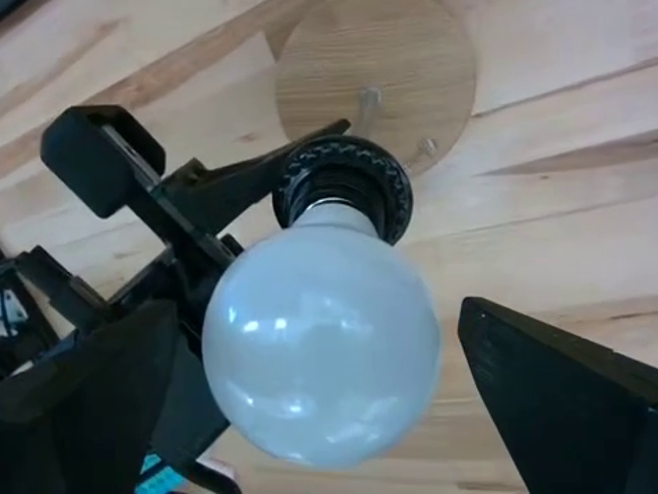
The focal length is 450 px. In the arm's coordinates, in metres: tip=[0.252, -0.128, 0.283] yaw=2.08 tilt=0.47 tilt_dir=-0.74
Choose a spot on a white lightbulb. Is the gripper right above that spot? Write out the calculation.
White lightbulb: pixel (321, 340)
Going straight down, the gripper lands at: (333, 319)
Offset right in the image ≈ 0.003 m
Offset up in the image ≈ 0.005 m, ignoring height (the point only appears below the landing spot because of the viewpoint)
Image right, in the arm's axes = (cos(yaw), sin(yaw)) = (cos(2.08), sin(2.08)) = (-0.487, 0.873)
Image up, in the arm's axes = (-sin(yaw), cos(yaw)) = (-0.873, -0.487)
Move = offset right * image right + offset up * image up = 0.003 * (-0.487, 0.873) + 0.005 * (-0.873, -0.487) = (-0.006, 0.000) m
Goal = tip + move = (0.252, -0.128) + (-0.006, 0.000) = (0.246, -0.128) m
Distance to move = sqrt((-0.006)^2 + 0.000^2) = 0.006 m
Lined up (within 0.02 m)? 0.006 < 0.02, so yes
